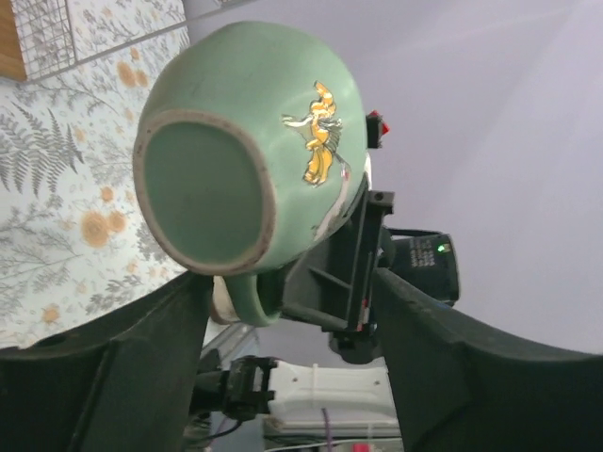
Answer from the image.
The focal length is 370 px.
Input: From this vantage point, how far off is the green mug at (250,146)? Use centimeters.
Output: It's roughly 9 cm from the lens.
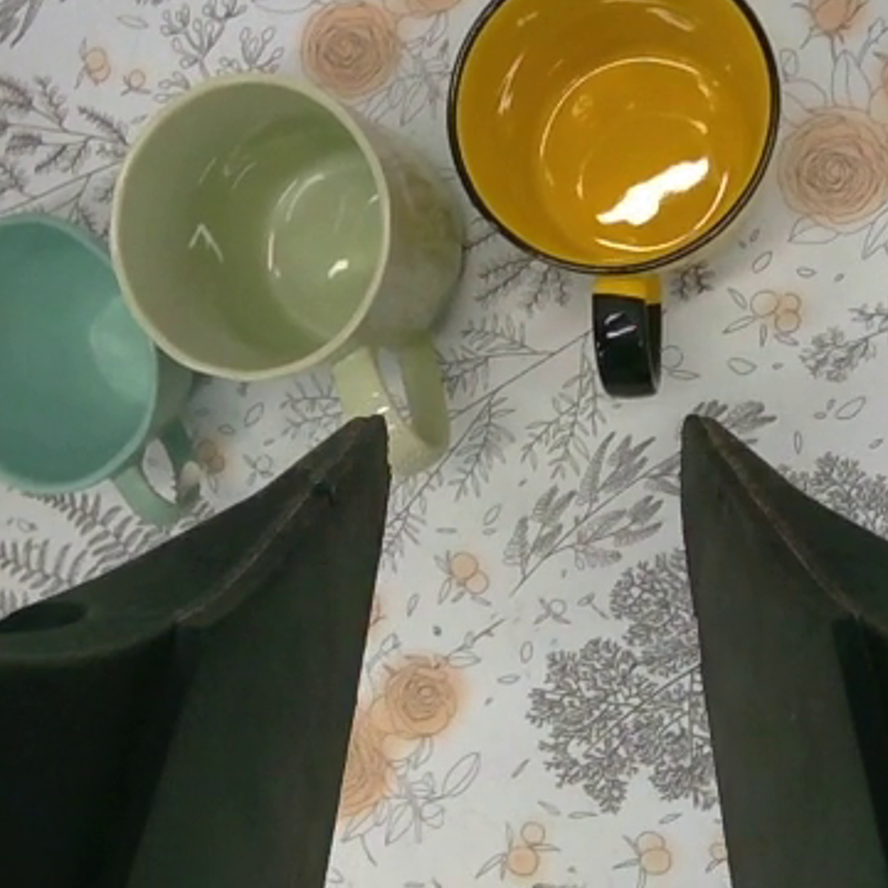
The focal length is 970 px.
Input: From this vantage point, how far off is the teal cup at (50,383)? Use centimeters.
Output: It's roughly 36 cm from the lens.
